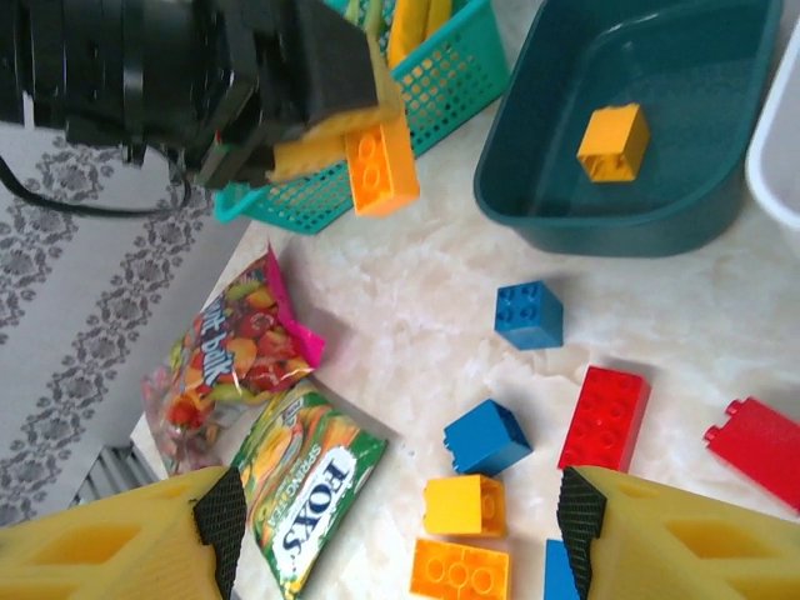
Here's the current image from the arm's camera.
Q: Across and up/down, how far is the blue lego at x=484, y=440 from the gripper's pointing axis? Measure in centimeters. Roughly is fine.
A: Right by 5 cm, down by 13 cm.
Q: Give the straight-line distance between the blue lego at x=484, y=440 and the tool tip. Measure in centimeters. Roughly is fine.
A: Approximately 22 cm.
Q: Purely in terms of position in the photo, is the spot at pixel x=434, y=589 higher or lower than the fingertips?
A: Lower.
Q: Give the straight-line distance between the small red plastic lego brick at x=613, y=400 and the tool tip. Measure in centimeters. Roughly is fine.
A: Approximately 22 cm.
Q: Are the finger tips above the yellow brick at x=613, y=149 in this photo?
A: No.
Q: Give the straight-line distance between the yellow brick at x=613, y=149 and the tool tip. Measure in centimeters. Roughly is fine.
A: Approximately 31 cm.
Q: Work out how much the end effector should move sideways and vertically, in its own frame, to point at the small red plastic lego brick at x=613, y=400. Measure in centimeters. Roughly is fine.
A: Right by 12 cm, down by 9 cm.
